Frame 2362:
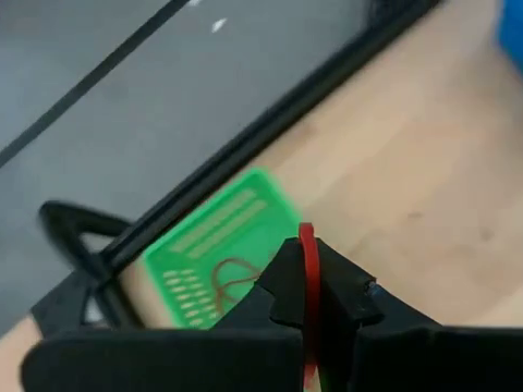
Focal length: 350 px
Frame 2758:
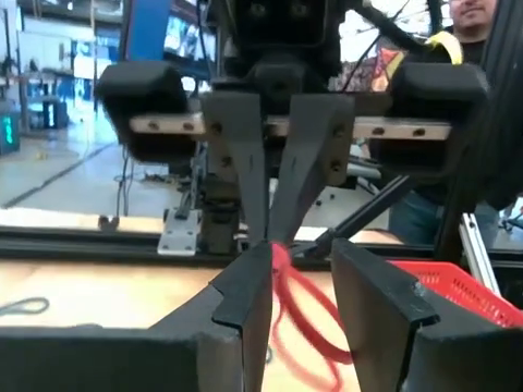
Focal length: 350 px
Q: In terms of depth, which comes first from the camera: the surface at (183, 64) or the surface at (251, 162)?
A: The surface at (251, 162), I think.
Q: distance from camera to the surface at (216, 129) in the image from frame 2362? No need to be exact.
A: Roughly 1.3 m.
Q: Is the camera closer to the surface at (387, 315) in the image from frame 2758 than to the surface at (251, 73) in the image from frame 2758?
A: Yes
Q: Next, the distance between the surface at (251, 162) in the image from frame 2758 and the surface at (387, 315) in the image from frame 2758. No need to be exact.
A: Close to 0.1 m.
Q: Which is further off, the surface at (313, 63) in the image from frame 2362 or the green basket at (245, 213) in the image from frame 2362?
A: the surface at (313, 63) in the image from frame 2362
